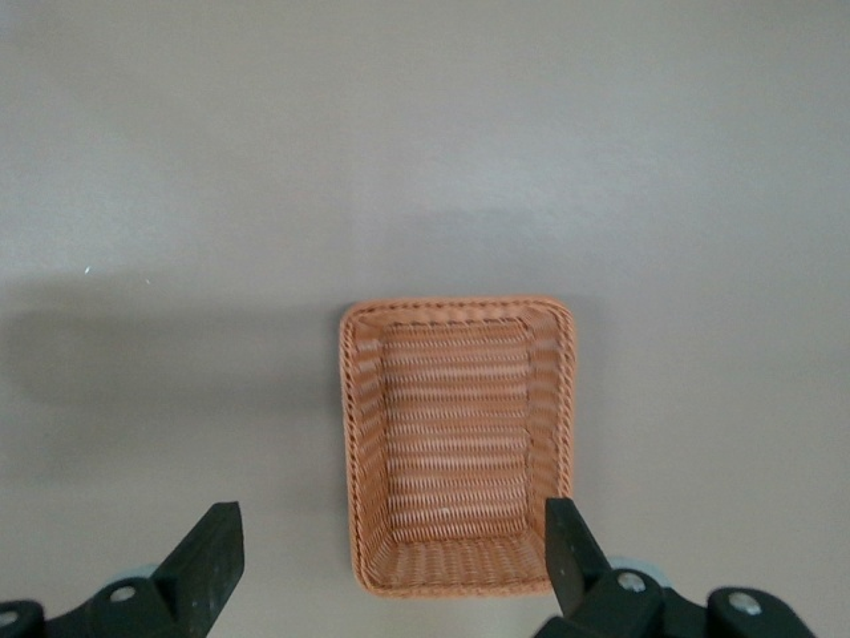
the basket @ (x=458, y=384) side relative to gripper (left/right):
Right.
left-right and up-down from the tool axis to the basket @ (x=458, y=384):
5.1 cm right, 6.5 cm down.
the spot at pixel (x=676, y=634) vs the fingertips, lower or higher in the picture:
Lower.
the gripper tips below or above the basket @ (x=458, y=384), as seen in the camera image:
Below.
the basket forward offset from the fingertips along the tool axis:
43.4 cm.
